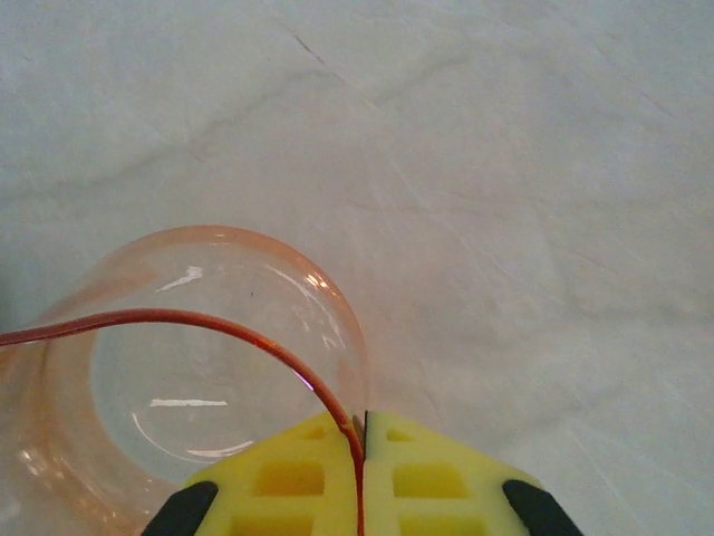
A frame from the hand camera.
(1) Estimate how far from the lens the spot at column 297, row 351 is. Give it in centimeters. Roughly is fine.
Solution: about 17 centimeters
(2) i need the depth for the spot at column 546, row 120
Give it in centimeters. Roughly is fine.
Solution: about 17 centimeters
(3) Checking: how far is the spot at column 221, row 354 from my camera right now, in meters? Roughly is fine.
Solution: about 0.17 meters
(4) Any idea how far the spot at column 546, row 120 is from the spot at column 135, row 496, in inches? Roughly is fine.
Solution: about 8 inches
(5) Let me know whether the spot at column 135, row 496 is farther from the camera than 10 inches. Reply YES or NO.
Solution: NO
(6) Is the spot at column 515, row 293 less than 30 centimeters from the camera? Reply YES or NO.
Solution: YES
